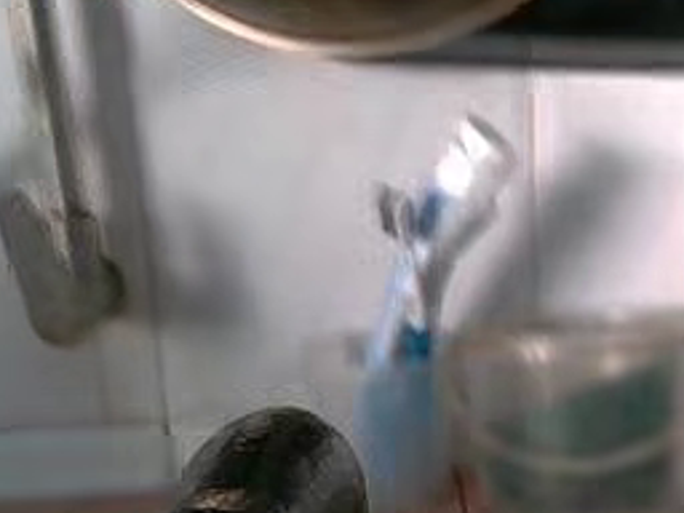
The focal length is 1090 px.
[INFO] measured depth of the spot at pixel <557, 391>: 438 millimetres
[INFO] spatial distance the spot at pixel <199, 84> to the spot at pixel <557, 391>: 222 millimetres
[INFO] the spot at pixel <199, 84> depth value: 528 millimetres
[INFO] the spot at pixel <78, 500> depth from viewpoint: 554 millimetres
